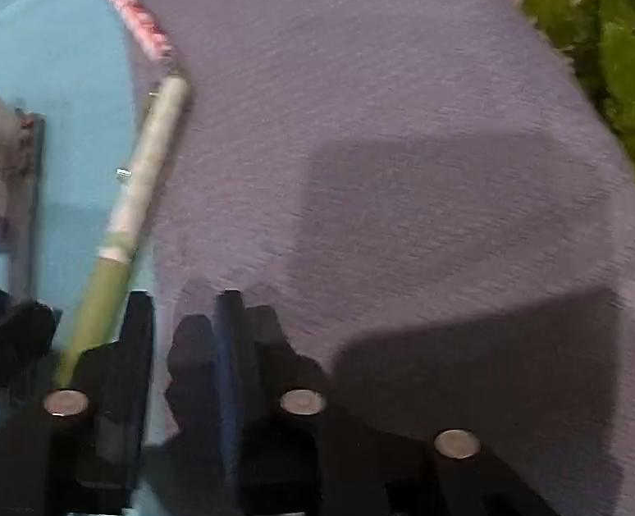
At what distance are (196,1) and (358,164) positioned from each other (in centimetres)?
11.6

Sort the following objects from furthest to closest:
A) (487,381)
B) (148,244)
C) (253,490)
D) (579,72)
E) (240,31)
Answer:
(579,72) → (240,31) → (148,244) → (487,381) → (253,490)

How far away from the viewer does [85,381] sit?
0.085m

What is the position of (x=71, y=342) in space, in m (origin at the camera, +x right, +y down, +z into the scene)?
(-0.075, 0.029, 0.145)

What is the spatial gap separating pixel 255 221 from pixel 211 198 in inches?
0.72

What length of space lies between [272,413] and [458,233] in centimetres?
7.9

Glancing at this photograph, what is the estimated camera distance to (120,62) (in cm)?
19.5

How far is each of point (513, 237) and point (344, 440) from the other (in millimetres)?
82

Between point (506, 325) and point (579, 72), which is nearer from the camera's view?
point (506, 325)

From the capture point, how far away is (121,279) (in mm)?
151

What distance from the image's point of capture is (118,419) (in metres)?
0.078

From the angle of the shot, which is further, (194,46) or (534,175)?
(194,46)

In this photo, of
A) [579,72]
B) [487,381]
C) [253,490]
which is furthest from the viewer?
[579,72]

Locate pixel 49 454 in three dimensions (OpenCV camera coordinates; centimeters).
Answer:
(-3.8, 3.1, 6.4)

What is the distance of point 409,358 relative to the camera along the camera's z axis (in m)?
0.128

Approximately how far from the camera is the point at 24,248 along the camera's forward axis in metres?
0.165

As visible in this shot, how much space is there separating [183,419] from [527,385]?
9.1cm

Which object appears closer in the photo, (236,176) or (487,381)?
(487,381)

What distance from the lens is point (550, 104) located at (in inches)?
5.75

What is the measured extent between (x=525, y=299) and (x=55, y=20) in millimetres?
254

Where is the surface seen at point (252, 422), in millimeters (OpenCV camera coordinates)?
(-10, 27, 80)

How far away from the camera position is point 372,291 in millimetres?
137

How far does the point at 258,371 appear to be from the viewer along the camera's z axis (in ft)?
0.304
